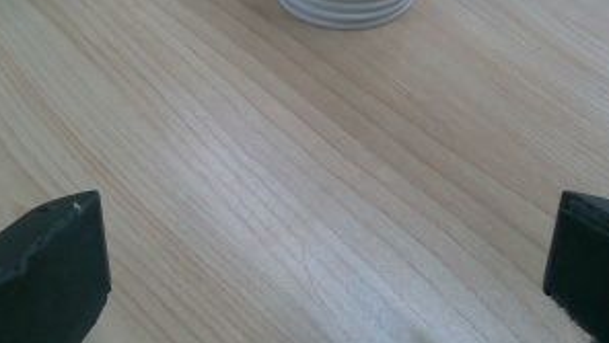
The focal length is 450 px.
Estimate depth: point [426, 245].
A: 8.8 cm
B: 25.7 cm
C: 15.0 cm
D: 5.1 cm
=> C: 15.0 cm
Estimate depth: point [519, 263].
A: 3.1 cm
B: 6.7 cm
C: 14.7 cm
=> C: 14.7 cm
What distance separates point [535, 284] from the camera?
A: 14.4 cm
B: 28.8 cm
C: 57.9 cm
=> A: 14.4 cm
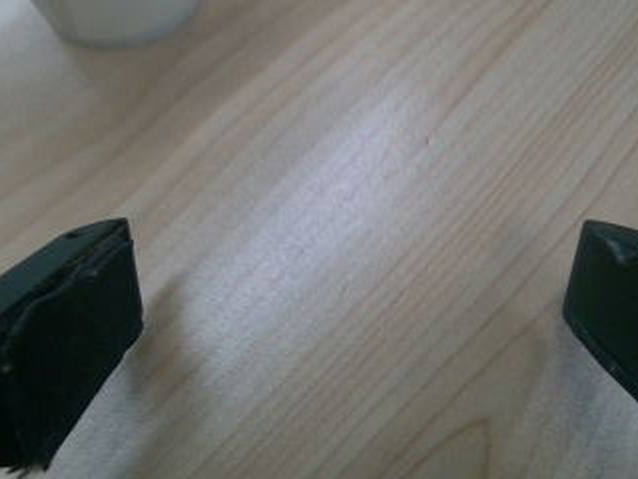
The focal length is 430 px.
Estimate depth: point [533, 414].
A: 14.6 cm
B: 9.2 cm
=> B: 9.2 cm
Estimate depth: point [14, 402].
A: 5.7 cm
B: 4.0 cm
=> A: 5.7 cm
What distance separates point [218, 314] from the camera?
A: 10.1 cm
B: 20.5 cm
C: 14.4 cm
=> A: 10.1 cm
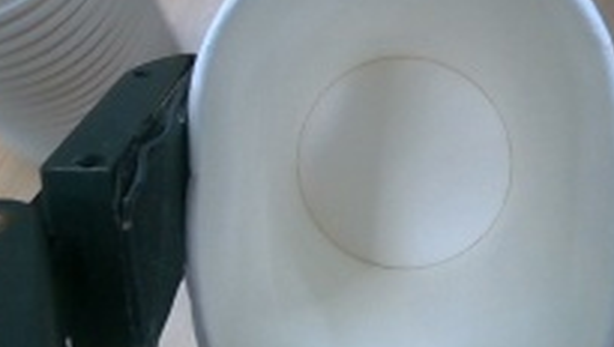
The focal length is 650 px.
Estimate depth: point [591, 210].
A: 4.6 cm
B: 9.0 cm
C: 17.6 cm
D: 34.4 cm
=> B: 9.0 cm
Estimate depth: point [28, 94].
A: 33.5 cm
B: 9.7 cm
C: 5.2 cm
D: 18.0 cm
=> D: 18.0 cm
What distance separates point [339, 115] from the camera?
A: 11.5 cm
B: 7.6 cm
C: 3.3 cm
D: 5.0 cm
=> A: 11.5 cm
